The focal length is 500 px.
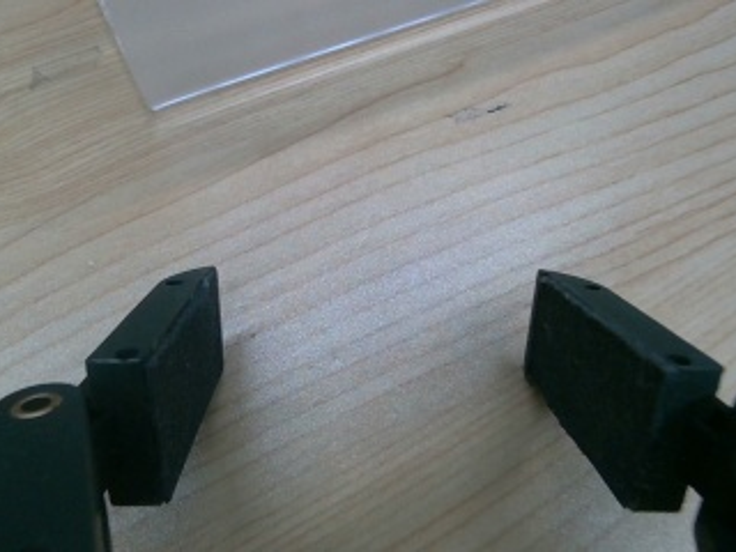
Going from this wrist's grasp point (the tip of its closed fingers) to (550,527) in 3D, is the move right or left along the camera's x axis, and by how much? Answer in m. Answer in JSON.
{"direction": "right", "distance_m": 0.047}

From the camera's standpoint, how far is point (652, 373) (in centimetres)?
7.5

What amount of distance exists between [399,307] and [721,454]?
9.7 centimetres

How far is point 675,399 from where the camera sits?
2.91 inches

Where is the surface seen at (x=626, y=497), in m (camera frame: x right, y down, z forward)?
(0.041, 0.035, 0.082)

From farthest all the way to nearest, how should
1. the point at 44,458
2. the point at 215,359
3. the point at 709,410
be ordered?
the point at 215,359 > the point at 709,410 > the point at 44,458

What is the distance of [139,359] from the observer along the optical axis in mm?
67

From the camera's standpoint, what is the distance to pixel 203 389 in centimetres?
9.2

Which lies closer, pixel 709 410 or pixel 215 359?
pixel 709 410

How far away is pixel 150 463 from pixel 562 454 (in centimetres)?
10.2

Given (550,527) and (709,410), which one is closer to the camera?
(709,410)

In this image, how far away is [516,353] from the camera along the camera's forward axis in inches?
5.91

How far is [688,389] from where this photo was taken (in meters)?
0.07

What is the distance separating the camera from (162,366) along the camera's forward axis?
72 millimetres

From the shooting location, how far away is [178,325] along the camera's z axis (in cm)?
7.9

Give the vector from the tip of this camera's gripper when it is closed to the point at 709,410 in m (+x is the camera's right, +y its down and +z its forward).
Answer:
(0.048, 0.012, -0.039)

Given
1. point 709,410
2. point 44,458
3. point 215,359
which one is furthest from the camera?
point 215,359

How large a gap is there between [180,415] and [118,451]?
0.01 metres

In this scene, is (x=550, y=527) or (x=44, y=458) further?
(x=550, y=527)

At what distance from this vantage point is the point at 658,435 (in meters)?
0.08

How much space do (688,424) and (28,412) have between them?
0.300 feet

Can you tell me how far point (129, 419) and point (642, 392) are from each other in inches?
2.97

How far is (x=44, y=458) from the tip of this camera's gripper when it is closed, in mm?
72

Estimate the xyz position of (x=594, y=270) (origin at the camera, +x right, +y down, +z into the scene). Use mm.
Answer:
(73, -2, 169)

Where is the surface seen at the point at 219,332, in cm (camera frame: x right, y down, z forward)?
(-3.4, 1.3, 11.1)
